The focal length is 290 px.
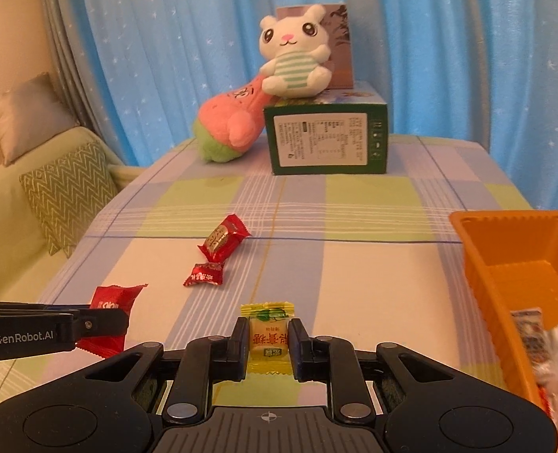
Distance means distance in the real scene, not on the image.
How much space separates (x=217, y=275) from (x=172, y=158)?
464 millimetres

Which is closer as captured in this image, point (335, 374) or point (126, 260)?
point (335, 374)

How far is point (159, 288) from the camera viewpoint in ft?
1.122

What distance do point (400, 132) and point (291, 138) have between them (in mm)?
429

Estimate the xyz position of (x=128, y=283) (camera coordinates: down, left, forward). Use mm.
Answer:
(73, 201, 355)

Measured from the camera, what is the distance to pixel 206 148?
0.584 meters

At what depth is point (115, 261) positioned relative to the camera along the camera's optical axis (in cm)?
39.6

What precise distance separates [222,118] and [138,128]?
88.5cm

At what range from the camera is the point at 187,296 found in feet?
1.067

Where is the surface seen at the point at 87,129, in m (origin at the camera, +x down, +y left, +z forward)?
(-0.509, 0.943, 1.203)

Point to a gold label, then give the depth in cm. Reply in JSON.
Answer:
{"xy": [224, 238], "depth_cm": 35.4}

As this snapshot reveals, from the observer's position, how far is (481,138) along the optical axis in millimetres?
591

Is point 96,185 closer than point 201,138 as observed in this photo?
No

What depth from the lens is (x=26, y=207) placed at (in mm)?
917

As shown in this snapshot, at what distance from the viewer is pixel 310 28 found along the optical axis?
16.59 inches

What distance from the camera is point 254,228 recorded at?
413mm

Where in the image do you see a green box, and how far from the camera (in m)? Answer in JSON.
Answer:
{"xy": [327, 139], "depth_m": 0.478}

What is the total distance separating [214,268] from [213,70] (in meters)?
0.763

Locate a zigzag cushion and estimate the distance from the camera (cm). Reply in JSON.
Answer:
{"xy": [68, 190], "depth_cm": 98.5}

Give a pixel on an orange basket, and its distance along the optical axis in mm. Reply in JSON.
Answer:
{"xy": [522, 266], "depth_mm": 286}

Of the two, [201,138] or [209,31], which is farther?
[209,31]

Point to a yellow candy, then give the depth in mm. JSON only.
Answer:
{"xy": [269, 337], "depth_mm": 131}

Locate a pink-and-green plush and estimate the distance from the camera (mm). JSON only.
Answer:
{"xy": [229, 127], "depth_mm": 542}
